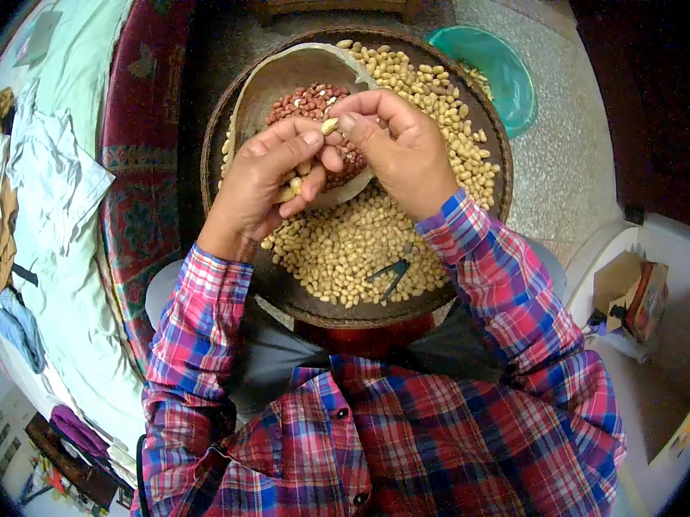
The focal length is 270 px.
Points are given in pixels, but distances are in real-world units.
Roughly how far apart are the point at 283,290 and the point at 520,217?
2.403 feet

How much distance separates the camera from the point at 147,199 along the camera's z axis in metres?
0.309

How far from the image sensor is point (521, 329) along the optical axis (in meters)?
0.210

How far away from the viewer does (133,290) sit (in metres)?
0.283

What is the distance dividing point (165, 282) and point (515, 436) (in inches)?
16.75

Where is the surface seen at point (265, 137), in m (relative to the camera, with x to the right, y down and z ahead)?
(-0.069, -0.106, 0.207)

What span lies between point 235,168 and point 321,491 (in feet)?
0.884

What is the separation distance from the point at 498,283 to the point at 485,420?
13.0 centimetres

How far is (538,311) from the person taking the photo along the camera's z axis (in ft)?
0.657

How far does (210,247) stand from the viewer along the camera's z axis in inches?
8.22

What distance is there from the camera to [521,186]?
0.665 m

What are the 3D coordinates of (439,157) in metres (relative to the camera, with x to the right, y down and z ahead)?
(0.072, -0.077, 0.181)

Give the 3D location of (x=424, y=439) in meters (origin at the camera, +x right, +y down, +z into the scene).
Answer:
(0.070, 0.156, 0.183)

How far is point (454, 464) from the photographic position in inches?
5.90

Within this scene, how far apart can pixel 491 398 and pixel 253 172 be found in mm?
292

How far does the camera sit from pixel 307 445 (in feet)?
0.637

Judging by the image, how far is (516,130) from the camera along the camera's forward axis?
391 mm
